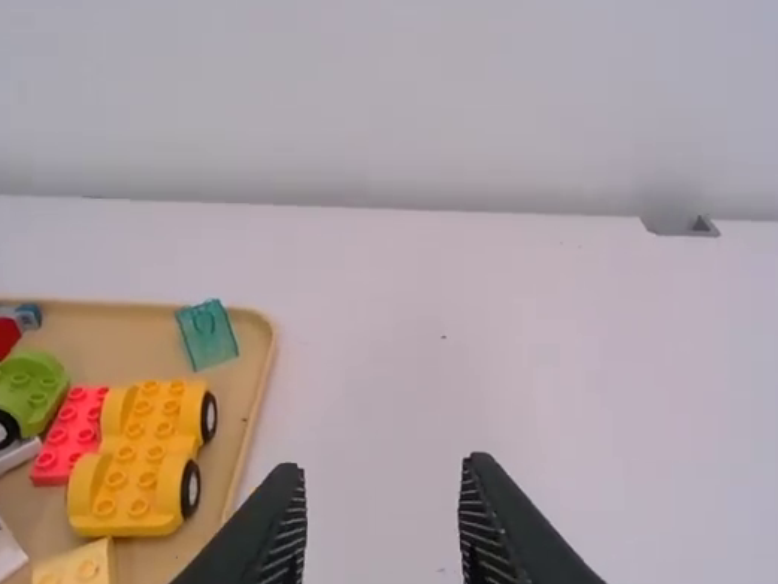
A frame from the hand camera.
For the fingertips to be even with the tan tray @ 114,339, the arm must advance 27.9 centimetres.
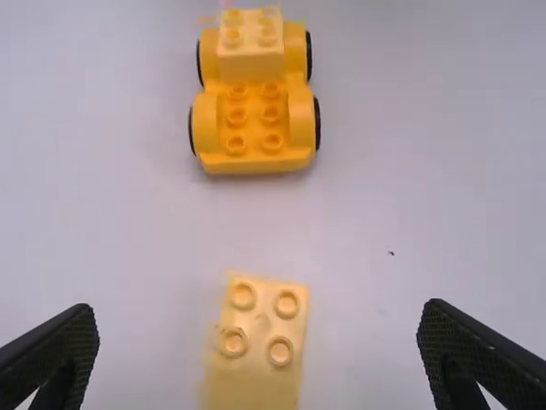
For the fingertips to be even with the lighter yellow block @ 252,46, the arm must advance 11.2 centimetres.
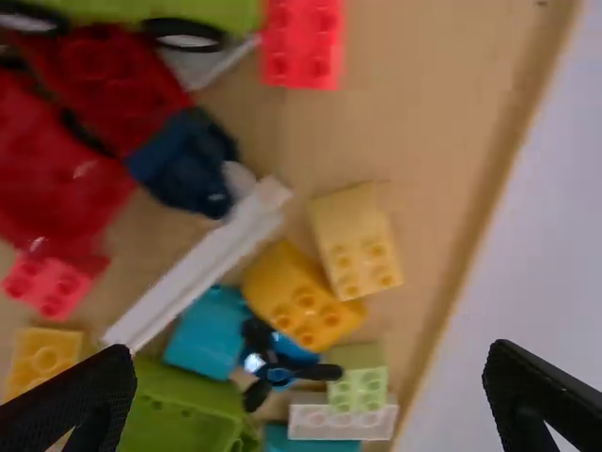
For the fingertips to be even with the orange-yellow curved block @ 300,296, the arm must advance 7.3 centimetres.
